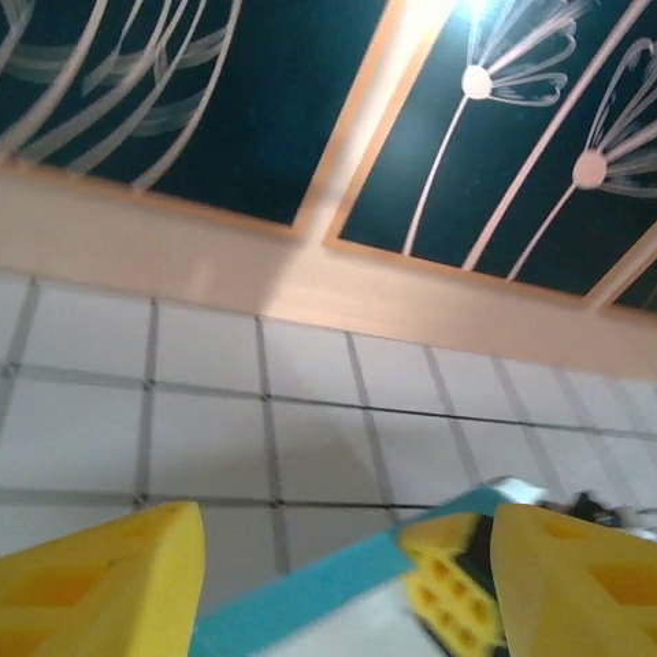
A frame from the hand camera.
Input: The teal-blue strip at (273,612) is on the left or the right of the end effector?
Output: left
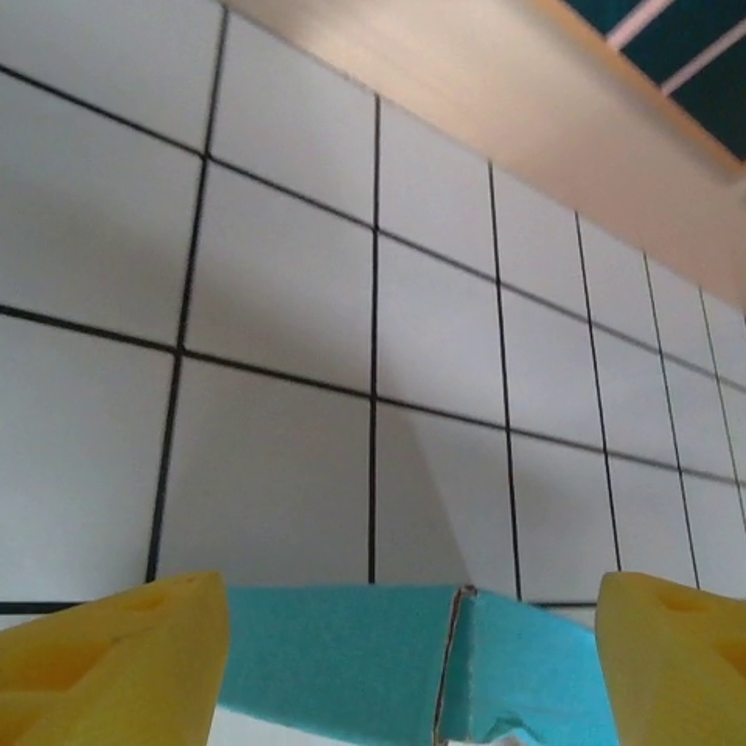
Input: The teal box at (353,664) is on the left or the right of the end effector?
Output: left
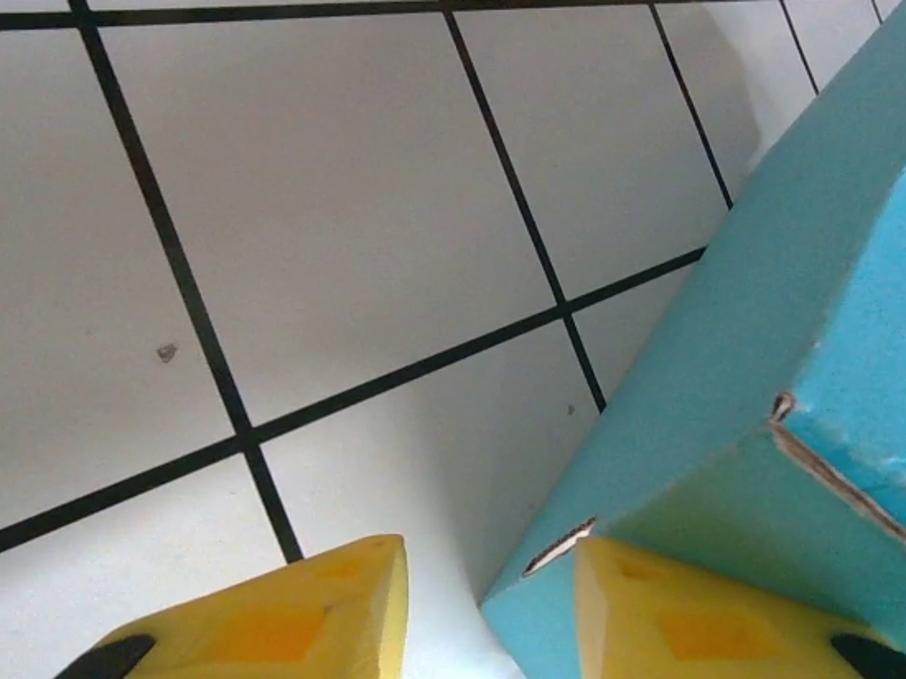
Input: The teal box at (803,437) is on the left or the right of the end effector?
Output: right
